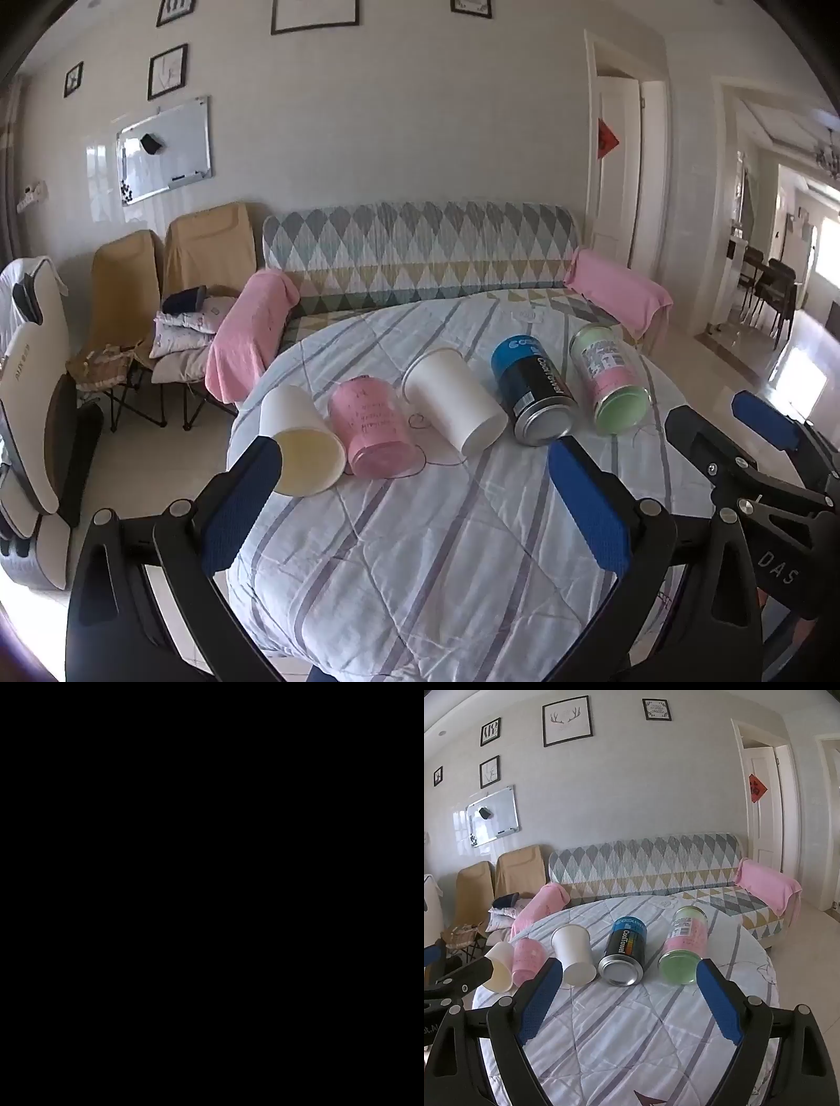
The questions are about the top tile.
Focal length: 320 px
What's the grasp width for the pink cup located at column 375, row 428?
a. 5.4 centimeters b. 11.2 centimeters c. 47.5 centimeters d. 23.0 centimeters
a
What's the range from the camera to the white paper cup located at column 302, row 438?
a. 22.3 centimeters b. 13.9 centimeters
a
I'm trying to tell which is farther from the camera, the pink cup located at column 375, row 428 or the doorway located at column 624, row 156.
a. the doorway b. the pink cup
a
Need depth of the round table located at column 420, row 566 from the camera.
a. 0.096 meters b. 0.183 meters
b
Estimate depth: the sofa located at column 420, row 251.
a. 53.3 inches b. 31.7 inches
a
